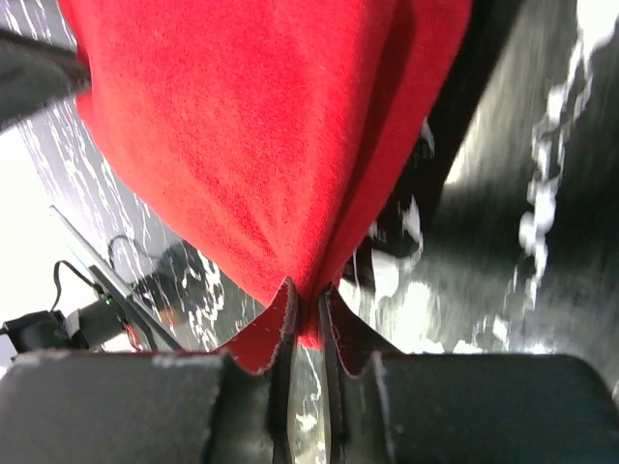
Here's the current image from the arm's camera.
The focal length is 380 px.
Fingertips to the red cloth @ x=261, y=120, what's the distance?
a: 30.5 cm
b: 14.2 cm
c: 6.6 cm
d: 3.1 cm
=> c
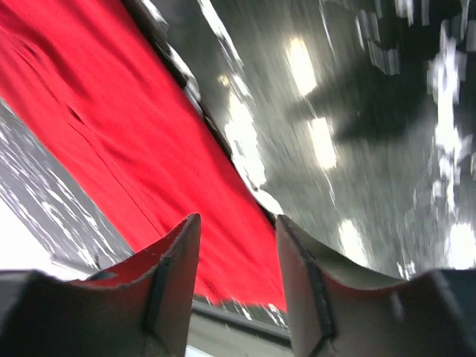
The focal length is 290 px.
Fingertips to the red cloth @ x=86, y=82, what's the distance?
a: 34.7 cm
b: 18.0 cm
=> b
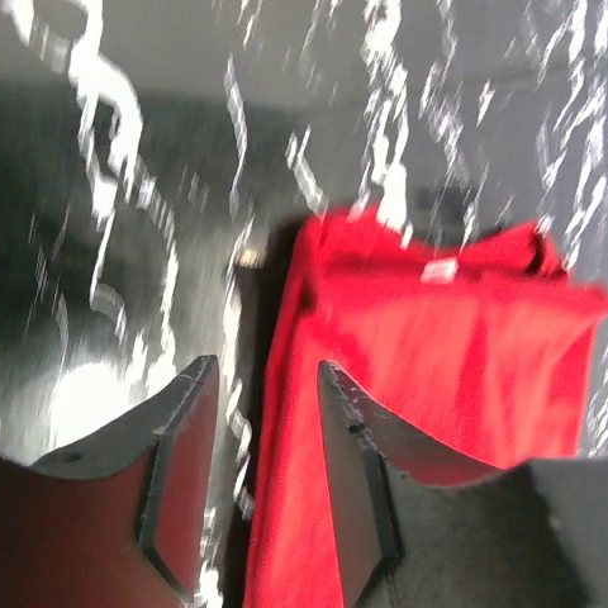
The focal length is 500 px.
Fingertips to the red cloth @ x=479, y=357, what's the distance?
a: 9.7 cm
b: 6.2 cm
c: 15.0 cm
d: 23.3 cm
=> c
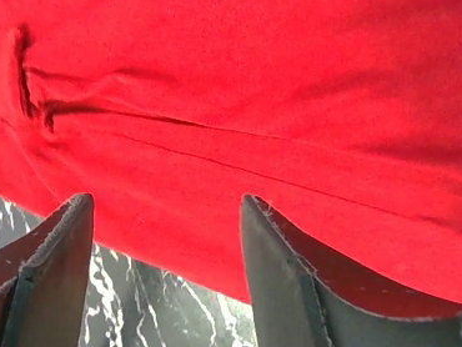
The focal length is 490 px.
Fingertips to the red cloth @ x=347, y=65, what's the distance?
a: 27.9 cm
b: 14.8 cm
c: 7.9 cm
d: 4.2 cm
=> b
